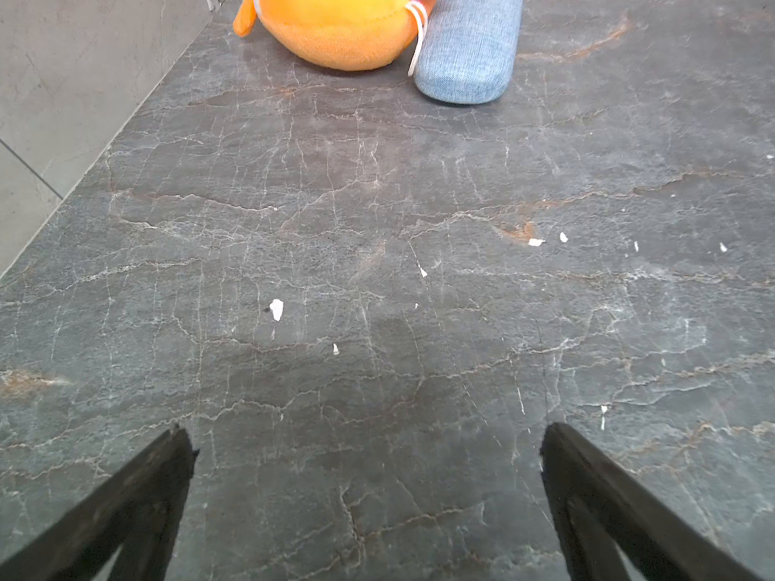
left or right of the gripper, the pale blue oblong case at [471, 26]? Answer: The answer is right.
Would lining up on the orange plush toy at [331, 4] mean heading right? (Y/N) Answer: N
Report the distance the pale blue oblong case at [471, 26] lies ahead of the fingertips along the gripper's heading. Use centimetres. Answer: About 19.3 centimetres along the axis.
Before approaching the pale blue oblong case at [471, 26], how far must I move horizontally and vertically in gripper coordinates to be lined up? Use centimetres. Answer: It's 6.5 centimetres right and 10.1 centimetres up.
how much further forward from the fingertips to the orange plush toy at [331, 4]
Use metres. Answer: About 0.170 metres, forward only.
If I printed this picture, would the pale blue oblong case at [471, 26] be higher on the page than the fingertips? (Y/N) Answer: Y.
